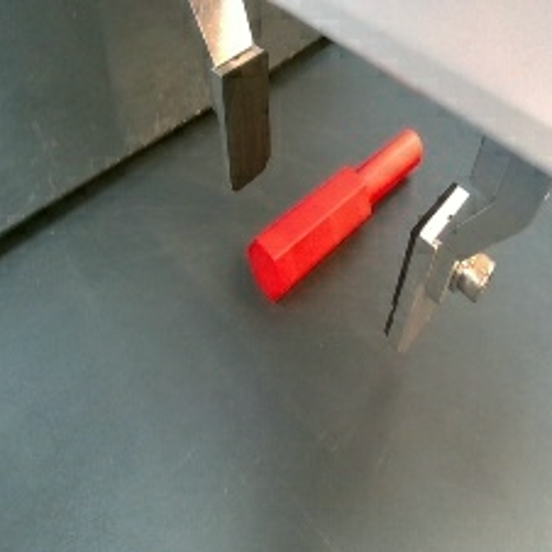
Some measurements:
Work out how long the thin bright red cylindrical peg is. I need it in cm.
10.0 cm
